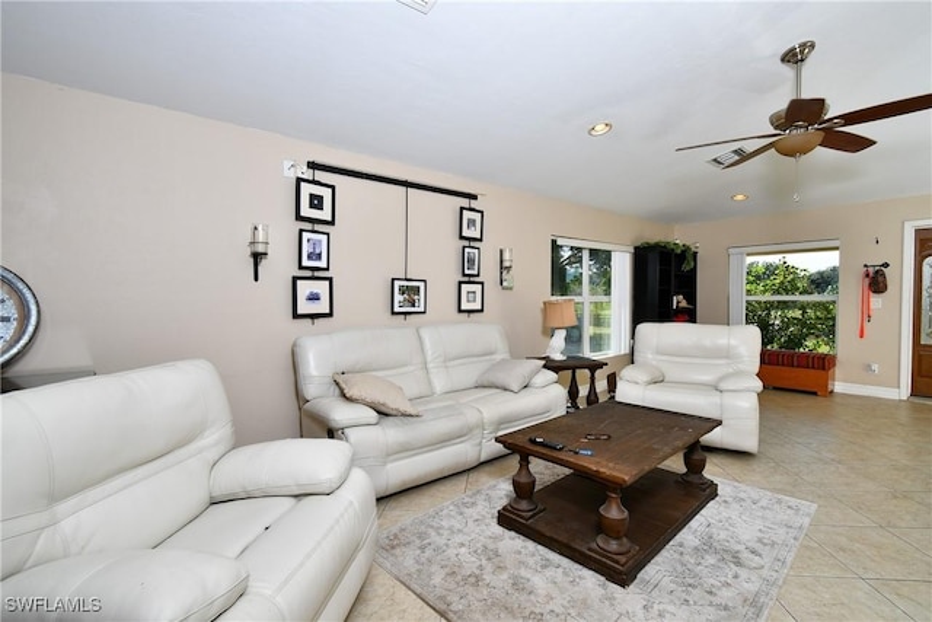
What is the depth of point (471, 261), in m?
4.066
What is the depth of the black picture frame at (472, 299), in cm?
408.6
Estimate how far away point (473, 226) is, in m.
4.035
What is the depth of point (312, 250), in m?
3.076
